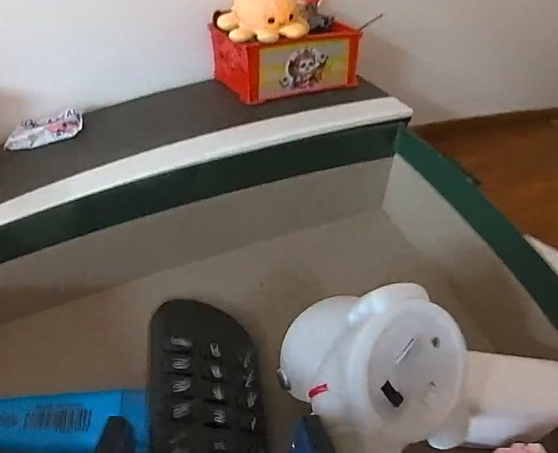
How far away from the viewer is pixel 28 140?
89.4 cm

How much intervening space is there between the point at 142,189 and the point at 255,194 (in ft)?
0.175

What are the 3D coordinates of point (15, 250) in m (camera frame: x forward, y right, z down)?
(0.160, -0.109, 0.006)

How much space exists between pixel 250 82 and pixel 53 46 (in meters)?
0.469

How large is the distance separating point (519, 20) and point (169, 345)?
6.787ft

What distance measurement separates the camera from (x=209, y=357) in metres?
0.140

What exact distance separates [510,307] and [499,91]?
201.4 centimetres

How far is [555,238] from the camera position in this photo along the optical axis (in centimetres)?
138.7

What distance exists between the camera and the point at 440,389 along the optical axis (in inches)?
4.39

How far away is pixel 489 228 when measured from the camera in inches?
6.98

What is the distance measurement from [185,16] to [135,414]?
1.078 m

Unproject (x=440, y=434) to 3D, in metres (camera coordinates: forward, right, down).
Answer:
(0.115, 0.051, 0.059)

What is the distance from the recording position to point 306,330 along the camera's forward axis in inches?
5.49

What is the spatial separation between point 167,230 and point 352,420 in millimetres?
122

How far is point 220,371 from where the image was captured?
0.449 ft

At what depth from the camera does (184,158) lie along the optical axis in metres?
0.846

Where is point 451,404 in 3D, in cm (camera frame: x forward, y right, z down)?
(11.1, 5.1, 4.8)

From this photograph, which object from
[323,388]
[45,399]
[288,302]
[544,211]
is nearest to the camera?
[323,388]

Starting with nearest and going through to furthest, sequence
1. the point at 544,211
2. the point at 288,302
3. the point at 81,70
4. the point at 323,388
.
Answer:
the point at 323,388 → the point at 288,302 → the point at 81,70 → the point at 544,211

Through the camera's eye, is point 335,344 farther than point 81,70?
No

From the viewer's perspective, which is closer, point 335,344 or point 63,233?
point 335,344

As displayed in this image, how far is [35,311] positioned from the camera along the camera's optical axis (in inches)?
7.09

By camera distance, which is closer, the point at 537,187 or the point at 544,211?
the point at 544,211
